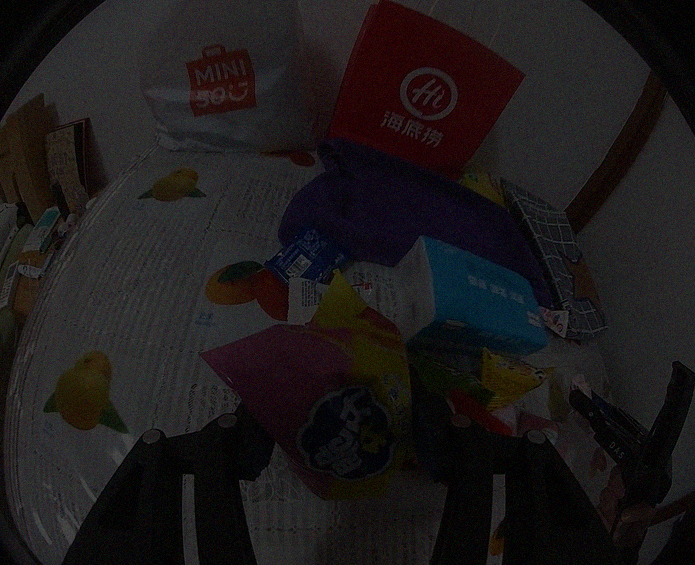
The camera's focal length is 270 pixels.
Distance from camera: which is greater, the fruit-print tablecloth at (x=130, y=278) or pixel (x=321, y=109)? pixel (x=321, y=109)
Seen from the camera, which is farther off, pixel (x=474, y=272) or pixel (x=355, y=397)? pixel (x=474, y=272)
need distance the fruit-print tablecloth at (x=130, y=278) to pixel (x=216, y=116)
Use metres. 0.231 m
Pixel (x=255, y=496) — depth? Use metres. 0.127 m
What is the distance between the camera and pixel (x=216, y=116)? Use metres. 0.253 m
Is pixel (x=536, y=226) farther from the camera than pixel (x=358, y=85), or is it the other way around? pixel (x=536, y=226)
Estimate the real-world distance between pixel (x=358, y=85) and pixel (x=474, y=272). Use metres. 0.289 m
